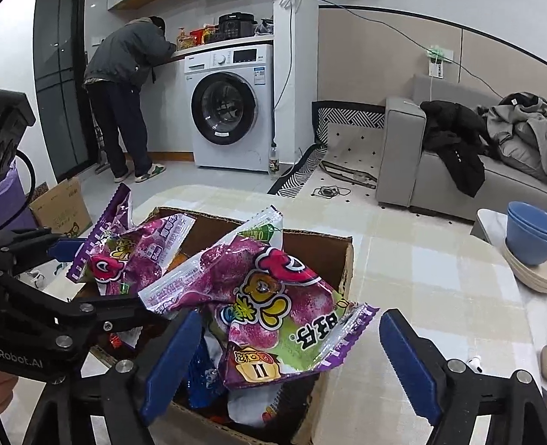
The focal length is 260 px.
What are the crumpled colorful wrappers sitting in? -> A cardboard box
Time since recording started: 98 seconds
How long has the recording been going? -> The recording has been going for 98 seconds.
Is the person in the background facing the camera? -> No, they are facing away.
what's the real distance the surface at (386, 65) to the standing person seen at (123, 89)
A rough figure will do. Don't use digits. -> One hundred eighty-eight centimetres.
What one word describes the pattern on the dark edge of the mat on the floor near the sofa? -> Geometric
